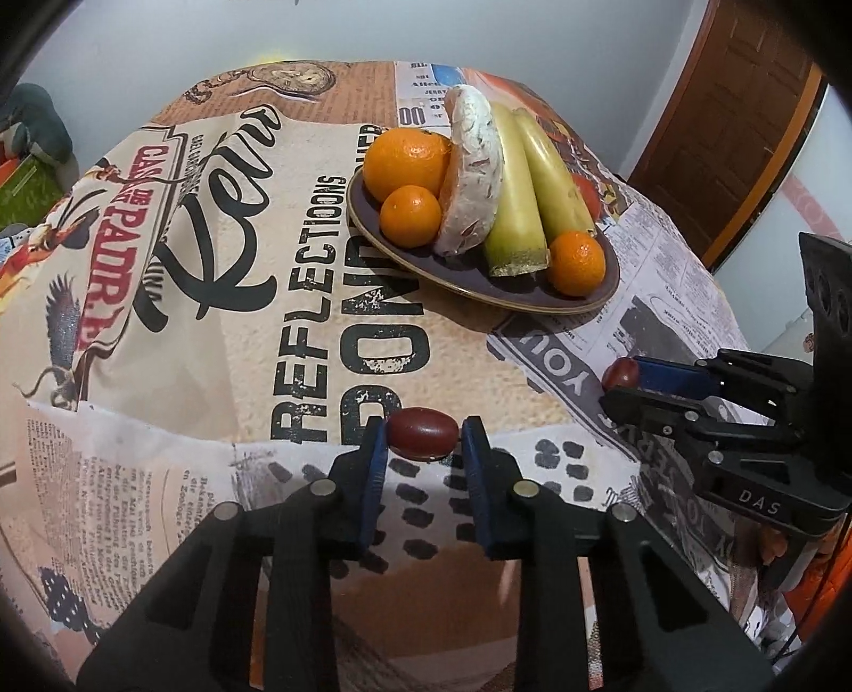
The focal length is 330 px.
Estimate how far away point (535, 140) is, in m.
0.18
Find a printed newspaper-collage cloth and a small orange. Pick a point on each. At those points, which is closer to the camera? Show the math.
Printed newspaper-collage cloth: at (202, 332), depth: about 13.5 cm
Small orange: at (409, 217), depth: about 15.7 cm
Comparison: 13.5 < 15.7
Closer: printed newspaper-collage cloth
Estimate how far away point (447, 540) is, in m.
0.10
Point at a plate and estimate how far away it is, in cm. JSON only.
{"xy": [457, 279], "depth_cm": 16.3}
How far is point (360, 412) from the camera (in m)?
0.13
